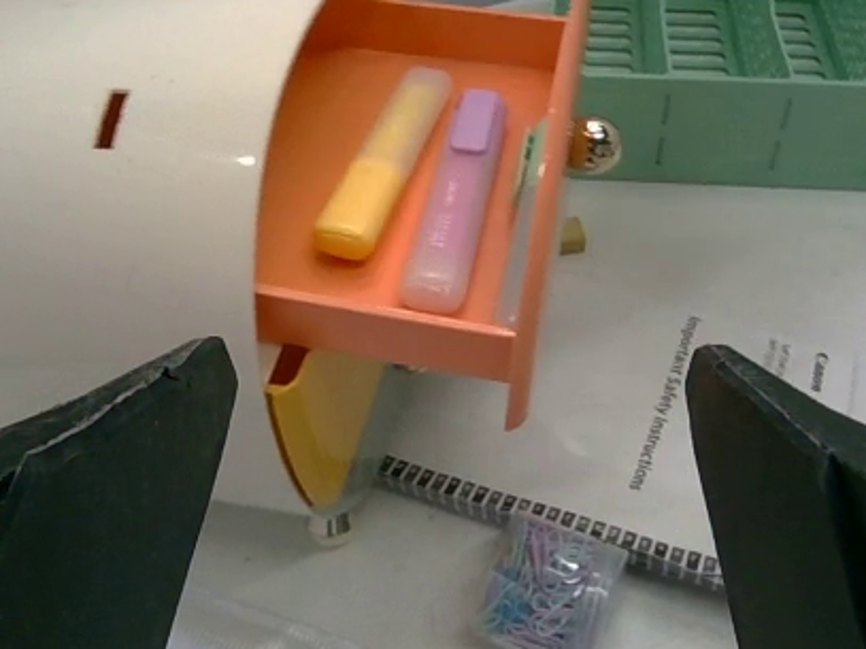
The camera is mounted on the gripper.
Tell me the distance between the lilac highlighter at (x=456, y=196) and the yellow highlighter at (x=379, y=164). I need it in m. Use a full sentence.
The estimated distance from the yellow highlighter at (x=379, y=164) to the lilac highlighter at (x=456, y=196) is 0.034 m.
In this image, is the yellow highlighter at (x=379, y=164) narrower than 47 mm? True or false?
true
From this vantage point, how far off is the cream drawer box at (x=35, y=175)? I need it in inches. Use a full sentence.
Relative to the camera, the cream drawer box at (x=35, y=175) sits at a depth of 10.7 in.
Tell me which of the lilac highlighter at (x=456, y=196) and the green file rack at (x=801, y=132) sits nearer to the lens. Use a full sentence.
Checking the lilac highlighter at (x=456, y=196) against the green file rack at (x=801, y=132), the one with less depth is the lilac highlighter.
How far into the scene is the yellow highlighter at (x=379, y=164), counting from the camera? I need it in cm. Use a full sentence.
In this image, the depth of the yellow highlighter at (x=379, y=164) is roughly 32.7 cm.
